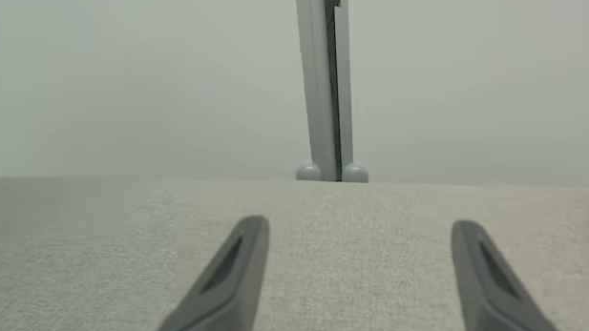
1. Which has the lower depth value, the spot at column 254, row 49 or the spot at column 463, row 194? Reply in plain English.
Going with the spot at column 463, row 194.
2. Which is at a greater distance from the camera, the spot at column 434, row 242 or the spot at column 458, row 115? Reply in plain English.
The spot at column 458, row 115, it's more distant.
3. Can you tell me whether the spot at column 69, row 150 or the vertical post at column 320, row 22 is closer to the camera? Reply in plain English.
I'd say the vertical post at column 320, row 22.
